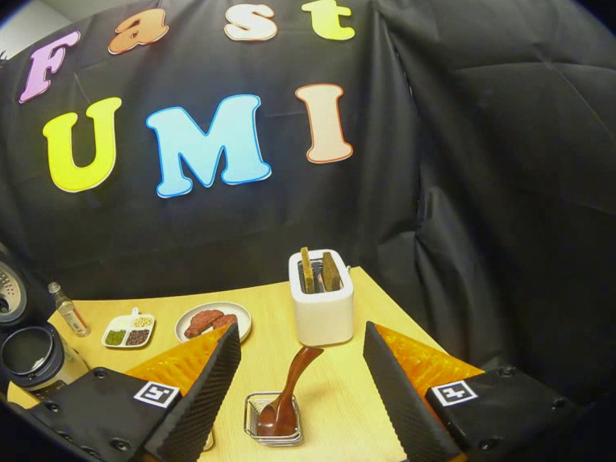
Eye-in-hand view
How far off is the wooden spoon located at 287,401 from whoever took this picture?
around 0.285m
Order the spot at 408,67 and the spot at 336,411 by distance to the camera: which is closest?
the spot at 336,411
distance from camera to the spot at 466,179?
around 0.738m
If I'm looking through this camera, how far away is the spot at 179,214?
around 0.722m
